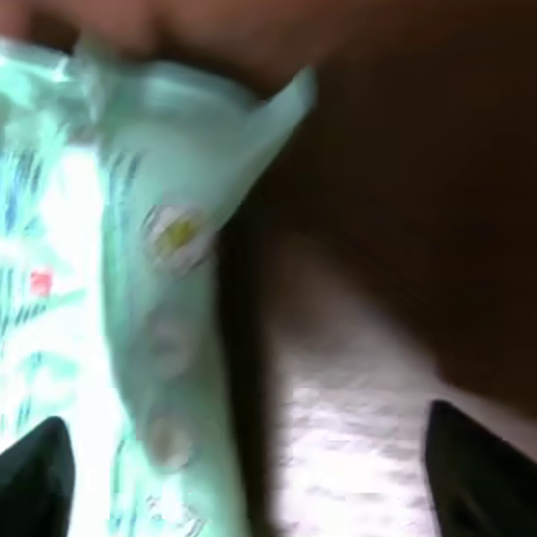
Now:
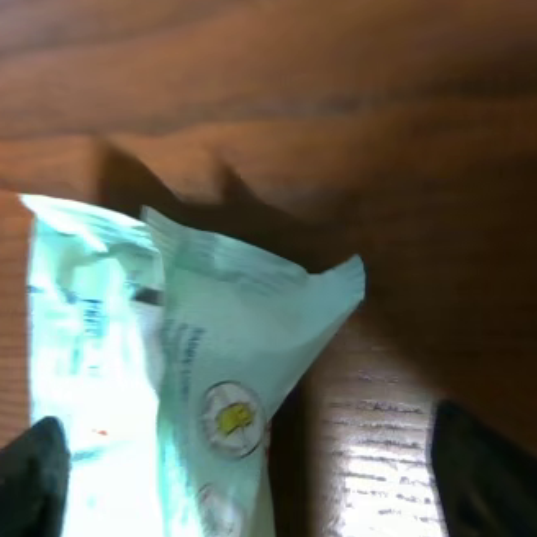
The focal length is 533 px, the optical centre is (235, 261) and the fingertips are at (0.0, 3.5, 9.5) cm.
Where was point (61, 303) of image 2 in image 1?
out of view
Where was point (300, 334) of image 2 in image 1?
[240, 155]
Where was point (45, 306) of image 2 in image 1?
out of view
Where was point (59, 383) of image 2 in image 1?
out of view
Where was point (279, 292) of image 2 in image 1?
[221, 122]
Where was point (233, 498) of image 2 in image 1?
[180, 317]
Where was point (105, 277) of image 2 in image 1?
[35, 129]
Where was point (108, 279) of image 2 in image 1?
[39, 130]
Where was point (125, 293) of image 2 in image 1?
[57, 140]
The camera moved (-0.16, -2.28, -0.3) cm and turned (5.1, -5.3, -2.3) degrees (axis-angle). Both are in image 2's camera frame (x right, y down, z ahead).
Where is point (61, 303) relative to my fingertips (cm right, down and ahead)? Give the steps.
In image 1: out of view, so can't triangulate
Depth by eye: about 11.9 cm
Right of the camera = (x - centre x) * depth / focal length = (61 - 235) * 11.9 / 533 = -3.9 cm
Down from the camera = (y - centre y) * depth / focal length = (303 - 261) * 11.9 / 533 = 0.9 cm
From the fingertips = (right, down, depth) - fingertips = (-3.9, 0.9, 11.9) - (0.0, 3.5, 9.5) = (-3.9, -2.6, 2.4) cm
Between the fingers? no
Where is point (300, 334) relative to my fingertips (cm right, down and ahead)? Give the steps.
In image 1: (240, 155)
Lens distortion: small
Corrected for the turn = (240, 155) rotated by (-5.1, 5.3, 2.3) degrees = (292, 204)
Parallax in y = 204 - 334 = -130 px
Pixels from centre = 204 - 261 = -57 px
Depth = (focal length * move down - pixels from centre * move ahead) / parallax = (533 * (-2.28) - (-57) * (-0.3)) / (-130) = (-1215.24 - 17.1) / (-130) = -1232.34 / (-130) = 9.5 cm
Right of the camera = (x - centre x) * depth / focal length = (300 - 235) * 9.5 / 533 = 1.2 cm
Down from the camera = (y - centre y) * depth / focal length = (334 - 261) * 9.5 / 533 = 1.3 cm
From the fingertips = (right, down, depth) - fingertips = (1.2, 1.3, 9.5) - (0.0, 3.5, 9.5) = (1.2, -2.2, 0.0) cm
Between the fingers? no
